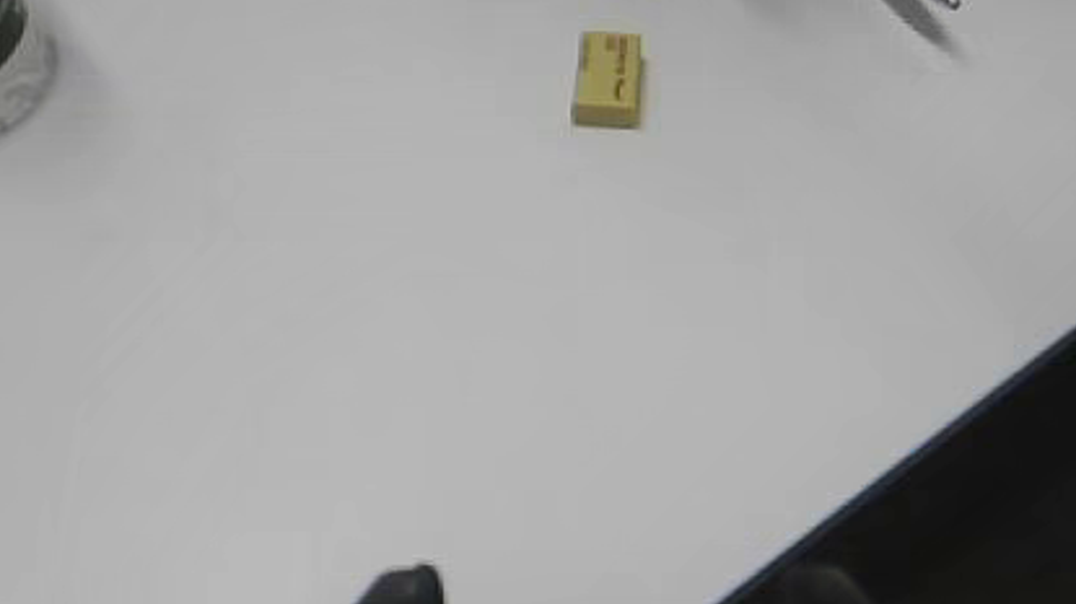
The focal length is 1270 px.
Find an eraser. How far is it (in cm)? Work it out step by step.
Position in the image: (610, 55)
Endpoints: (605, 125), (613, 34)
Size in the image = √((613 - 605)² + (125 - 34)²) = 91 px
Real size ≈ 3.2 cm
Distance from the camera = focal length × real size / size in the image = 1270 × 3.2 / 91 = 44.7 cm
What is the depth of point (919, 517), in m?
1.062
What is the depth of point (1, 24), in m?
0.402
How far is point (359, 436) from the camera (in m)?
0.366
